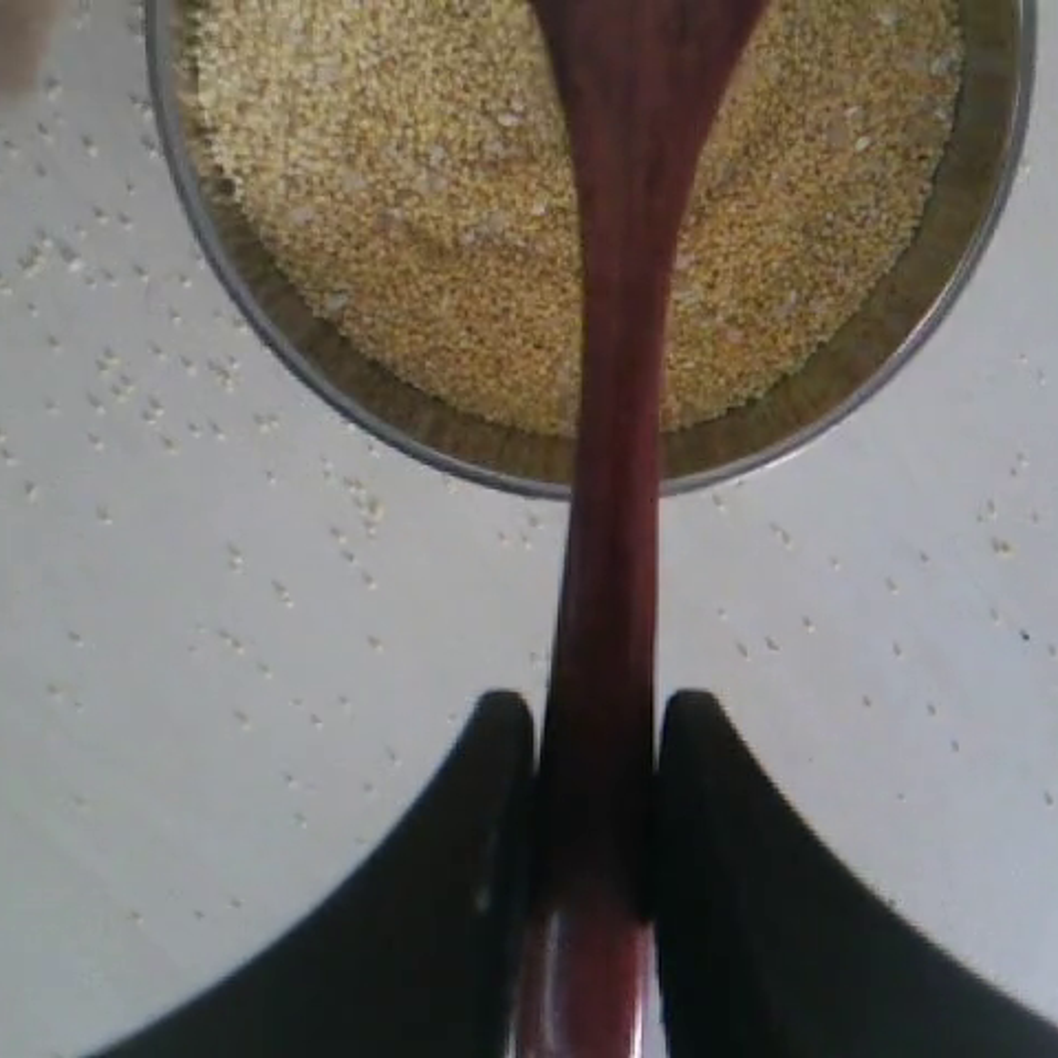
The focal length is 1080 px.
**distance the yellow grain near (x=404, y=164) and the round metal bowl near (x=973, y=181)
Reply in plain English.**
Looks like 9.8cm.

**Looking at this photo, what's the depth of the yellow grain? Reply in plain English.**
It's roughly 19.0cm from the lens.

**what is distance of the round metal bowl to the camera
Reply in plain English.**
The camera is 18.6cm from the round metal bowl.

